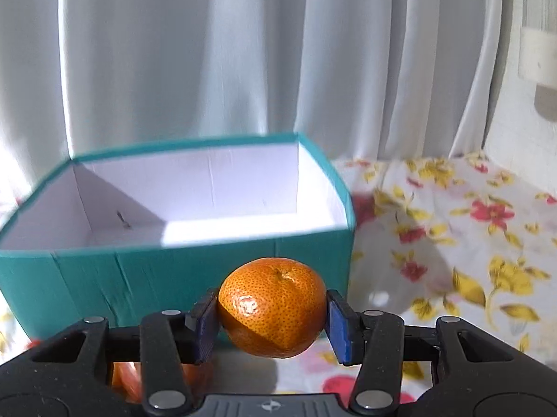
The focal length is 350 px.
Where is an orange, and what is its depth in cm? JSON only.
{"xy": [272, 300], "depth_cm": 11.8}
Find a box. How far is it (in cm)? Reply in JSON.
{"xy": [125, 234], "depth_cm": 41.8}
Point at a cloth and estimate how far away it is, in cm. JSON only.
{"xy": [455, 236], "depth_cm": 38.7}
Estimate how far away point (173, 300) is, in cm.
23.3
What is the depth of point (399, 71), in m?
0.494
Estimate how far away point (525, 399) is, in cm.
4.6
